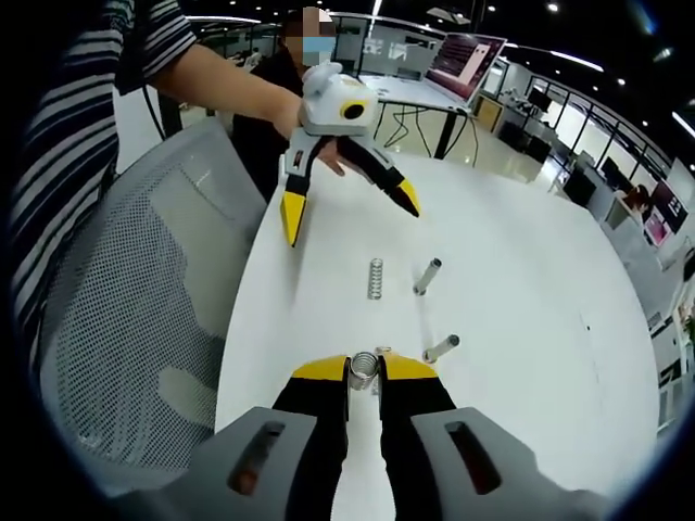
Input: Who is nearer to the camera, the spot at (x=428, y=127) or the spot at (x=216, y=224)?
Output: the spot at (x=216, y=224)
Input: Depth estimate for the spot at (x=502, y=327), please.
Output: 25.0 cm
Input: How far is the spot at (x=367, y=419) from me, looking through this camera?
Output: 17.4 cm
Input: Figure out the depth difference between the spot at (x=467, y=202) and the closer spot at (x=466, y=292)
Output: 14.3 cm
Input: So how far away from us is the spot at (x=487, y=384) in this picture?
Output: 20.0 cm
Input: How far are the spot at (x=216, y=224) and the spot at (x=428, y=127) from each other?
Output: 354.1 cm
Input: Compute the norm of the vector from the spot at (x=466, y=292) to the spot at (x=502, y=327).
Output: 7.1 cm
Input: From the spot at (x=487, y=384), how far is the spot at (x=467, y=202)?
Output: 34.9 cm
